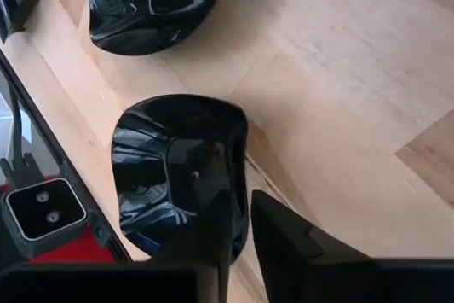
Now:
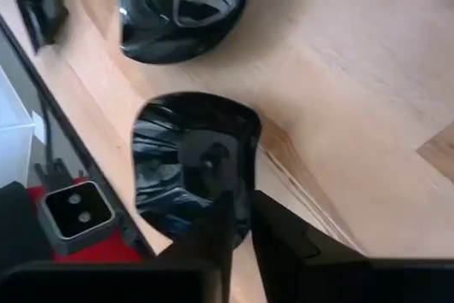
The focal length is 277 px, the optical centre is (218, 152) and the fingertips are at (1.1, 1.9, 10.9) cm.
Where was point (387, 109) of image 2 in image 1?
[367, 109]
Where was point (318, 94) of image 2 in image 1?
[298, 92]
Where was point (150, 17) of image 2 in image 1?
[118, 4]
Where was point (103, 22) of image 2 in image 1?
[75, 8]
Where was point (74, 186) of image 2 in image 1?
[43, 183]
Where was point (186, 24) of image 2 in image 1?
[159, 11]
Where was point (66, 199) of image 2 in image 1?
[33, 197]
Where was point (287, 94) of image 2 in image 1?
[265, 91]
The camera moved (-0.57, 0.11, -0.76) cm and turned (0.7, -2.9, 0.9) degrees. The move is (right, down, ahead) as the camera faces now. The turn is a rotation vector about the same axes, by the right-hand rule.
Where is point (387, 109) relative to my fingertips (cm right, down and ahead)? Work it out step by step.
Match in image 1: (367, 109)
Lens distortion: small
Corrected for the turn = (367, 109) rotated by (-0.7, 2.9, -0.9) degrees = (385, 109)
Disparity in x = 385 − 387 = -2 px, too small to triangulate
Depth ≈ 10.2 cm
Right of the camera = (x − centre x) × depth / focal length = (387 − 218) × 10.2 / 277 = 6.2 cm
Down from the camera = (y − centre y) × depth / focal length = (109 − 152) × 10.2 / 277 = -1.6 cm
From the fingertips = (right, down, depth) − fingertips = (6.2, -1.6, 10.2) − (1.1, 1.9, 10.9) = (5.1, -3.5, -0.7) cm
Between the fingers? no
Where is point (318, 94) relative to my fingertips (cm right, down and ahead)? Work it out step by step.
Match in image 1: (298, 92)
Lens distortion: small
Corrected for the turn = (298, 92) rotated by (-0.7, 2.9, -0.9) degrees = (312, 93)
Disparity in x = 312 − 318 = -6 px, too small to triangulate
Depth ≈ 11.7 cm
Right of the camera = (x − centre x) × depth / focal length = (318 − 218) × 11.7 / 277 = 4.2 cm
Down from the camera = (y − centre y) × depth / focal length = (94 − 152) × 11.7 / 277 = -2.4 cm
From the fingertips = (right, down, depth) − fingertips = (4.2, -2.4, 11.7) − (1.1, 1.9, 10.9) = (3.1, -4.3, 0.8) cm
Between the fingers? no
